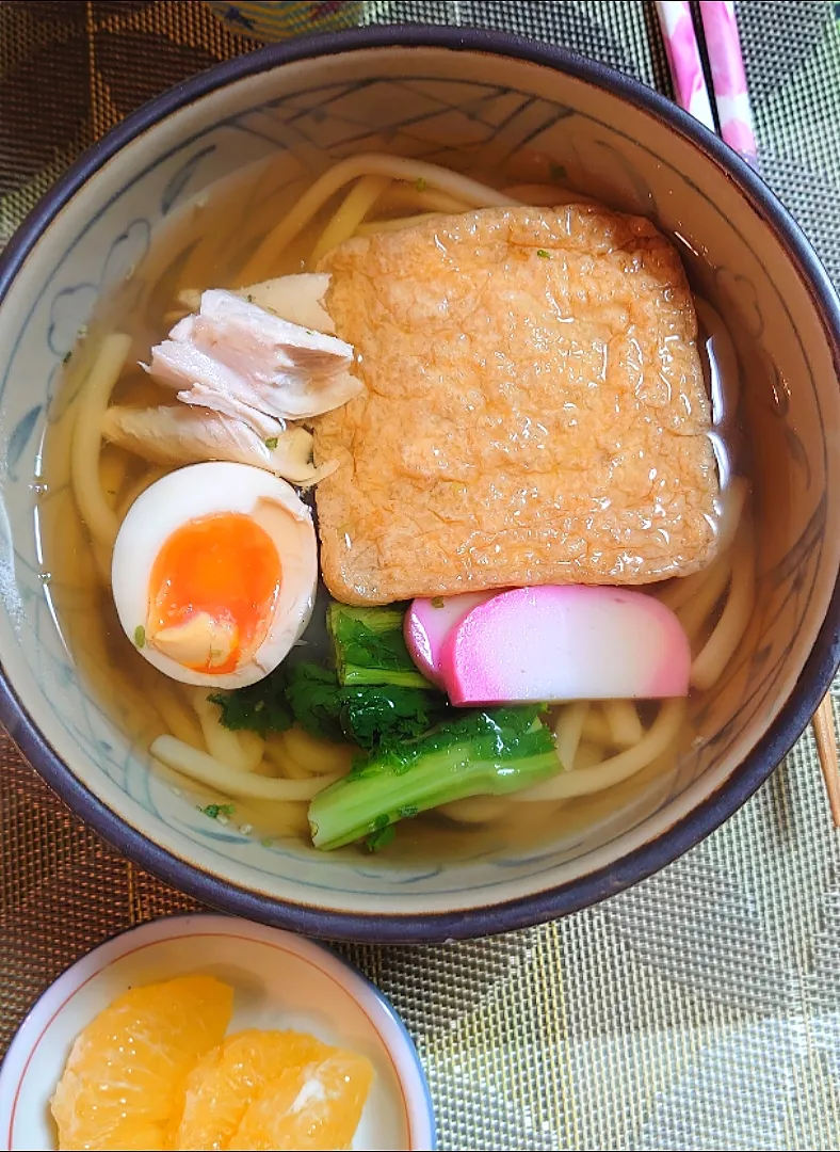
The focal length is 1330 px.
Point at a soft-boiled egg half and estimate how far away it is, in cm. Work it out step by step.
Location: (215, 574)
Opposite edges: (197, 682), (233, 465)
Size in pixels = √((233 - 197)² + (682 - 465)²) = 220 px
Real size ≈ 5.0 cm
Distance = focal length × real size / size in pixels = 1330 × 5.0 / 220 = 30.2 cm
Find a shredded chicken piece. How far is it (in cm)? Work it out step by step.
Location: (211, 441)
Opposite edges: (102, 421), (333, 463)
Size in pixels = √((333 - 102)² + (463 - 421)²) = 235 px
Real size ≈ 5.4 cm
Distance = focal length × real size / size in pixels = 1330 × 5.4 / 235 = 30.6 cm
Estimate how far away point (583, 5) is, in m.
0.327
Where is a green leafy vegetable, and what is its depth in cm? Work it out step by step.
Location: (436, 772)
Opposite edges: (309, 820), (549, 731)
Size in pixels = √((549 - 309)² + (820 - 731)²) = 256 px
Real size ≈ 5.7 cm
Distance = focal length × real size / size in pixels = 1330 × 5.7 / 256 = 29.6 cm
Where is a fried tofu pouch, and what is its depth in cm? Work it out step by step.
Location: (515, 409)
Opposite edges: (335, 595), (669, 243)
Size in pixels = √((669 - 335)² + (595 - 243)²) = 485 px
Real size ≈ 11.1 cm
Distance = focal length × real size / size in pixels = 1330 × 11.1 / 485 = 30.4 cm
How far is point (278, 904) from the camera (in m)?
0.259
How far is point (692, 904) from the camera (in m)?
0.314
